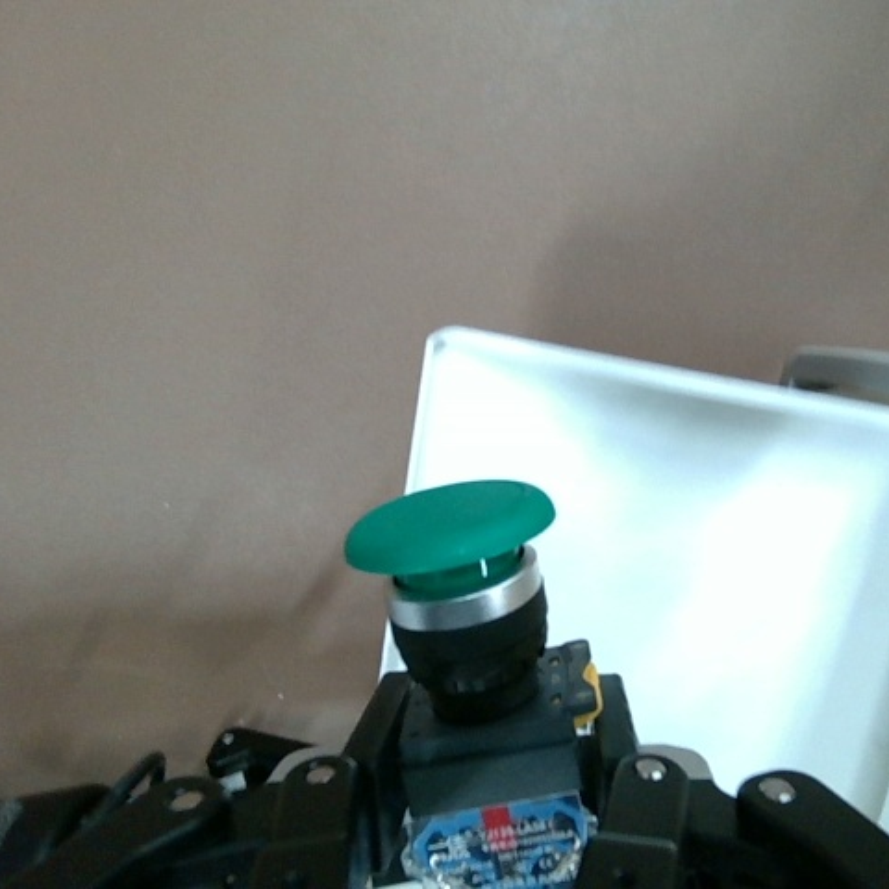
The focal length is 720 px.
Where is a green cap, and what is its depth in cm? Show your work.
Location: (447, 541)
Edge pixels: (351, 563), (553, 518)
Apparent span = sqrt((553 - 351)^2 + (563 - 518)^2) = 207 px
Real span ≈ 3.8 cm
Depth = focal length * real span / apparent span = 720 * 3.8 / 207 = 13.2 cm
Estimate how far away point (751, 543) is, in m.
0.25
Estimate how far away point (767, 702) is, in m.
0.27
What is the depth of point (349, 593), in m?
0.34
